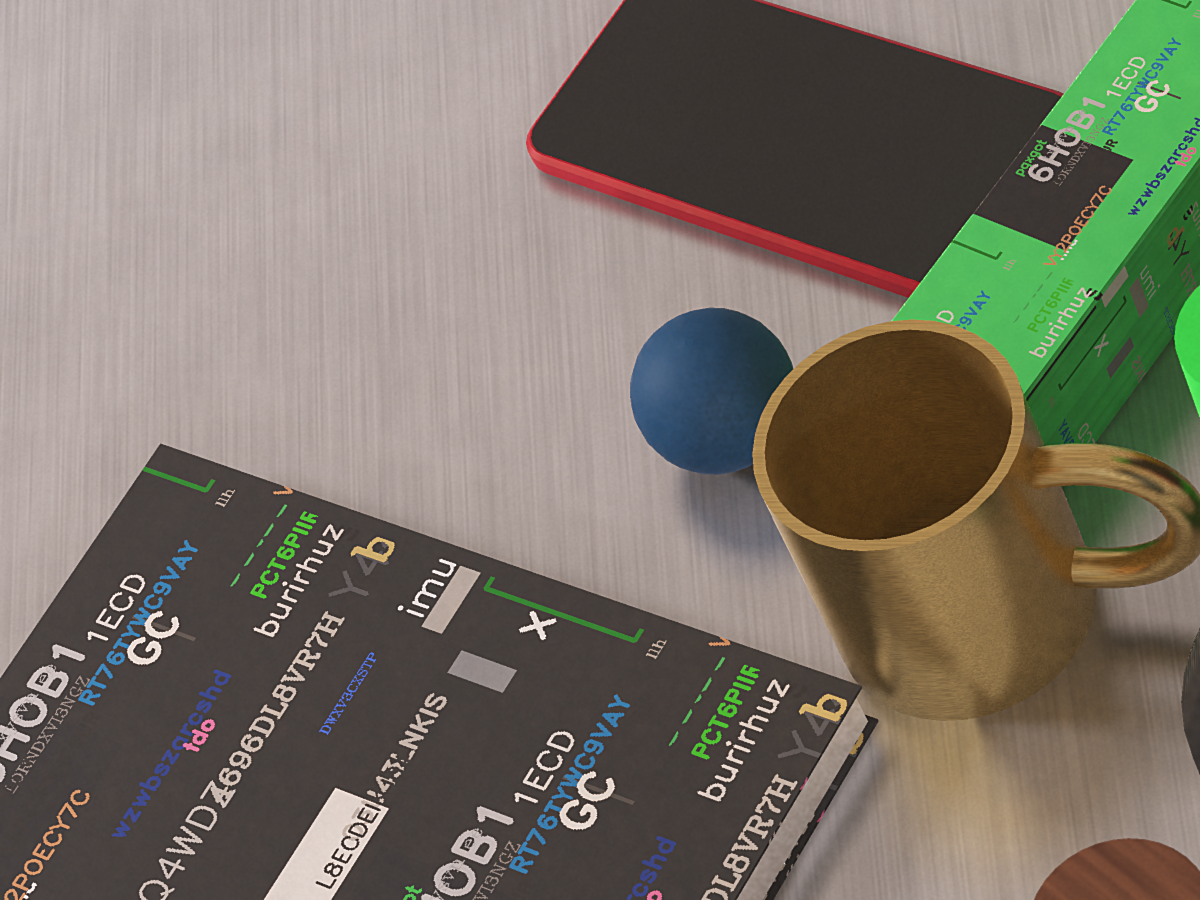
The camera sees the point at (49, 796) at a depth of 117.9 cm.
The camera sees the phone at pixel (788, 132) at a depth of 124.2 cm.
The camera sees the mug at pixel (974, 572) at a depth of 108.1 cm.
The camera sees the ball at pixel (706, 388) at a depth of 116.1 cm.
The camera sees the point at (780, 842) at a depth of 111.3 cm.
The camera sees the point at (610, 148) at a depth of 125.9 cm.
The real-world distance between the mug at pixel (974, 572) and the ball at pixel (706, 388) is approximately 10.9 cm.
The point at (678, 864) appears at a camera distance of 110.7 cm.
